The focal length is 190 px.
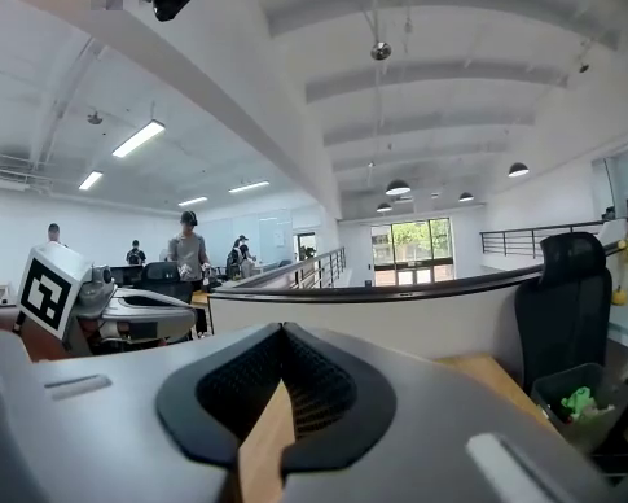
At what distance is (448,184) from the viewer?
6.33 meters

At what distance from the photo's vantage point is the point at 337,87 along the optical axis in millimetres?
2624

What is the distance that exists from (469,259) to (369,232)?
3998 mm

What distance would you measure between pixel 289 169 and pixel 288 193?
12.590 feet

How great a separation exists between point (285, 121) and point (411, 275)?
6.78m

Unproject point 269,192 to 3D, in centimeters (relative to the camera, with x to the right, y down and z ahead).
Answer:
(-140.8, -191.2, 604.6)

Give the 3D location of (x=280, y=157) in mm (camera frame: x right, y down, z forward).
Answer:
(-346, -1007, 1935)

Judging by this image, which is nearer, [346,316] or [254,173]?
[346,316]

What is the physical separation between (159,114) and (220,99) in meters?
2.91

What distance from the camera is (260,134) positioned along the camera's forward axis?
4.702ft

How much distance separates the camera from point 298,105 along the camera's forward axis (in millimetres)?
2618

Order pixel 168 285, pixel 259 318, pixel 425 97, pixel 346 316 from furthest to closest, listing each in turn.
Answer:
pixel 425 97
pixel 168 285
pixel 259 318
pixel 346 316

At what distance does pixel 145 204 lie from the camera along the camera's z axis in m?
5.01

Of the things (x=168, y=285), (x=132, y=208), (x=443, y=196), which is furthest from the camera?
(x=443, y=196)

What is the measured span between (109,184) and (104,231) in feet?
4.67

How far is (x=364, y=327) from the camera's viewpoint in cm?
74.7

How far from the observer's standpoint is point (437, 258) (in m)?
6.80

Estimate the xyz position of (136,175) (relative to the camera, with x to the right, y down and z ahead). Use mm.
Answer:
(-5347, -2239, 4259)

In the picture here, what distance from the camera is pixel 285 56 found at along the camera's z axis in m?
1.91

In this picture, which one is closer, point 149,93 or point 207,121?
point 149,93

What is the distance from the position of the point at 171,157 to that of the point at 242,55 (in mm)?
4318

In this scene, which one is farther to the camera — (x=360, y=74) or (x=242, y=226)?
(x=242, y=226)

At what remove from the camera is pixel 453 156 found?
4.72 meters
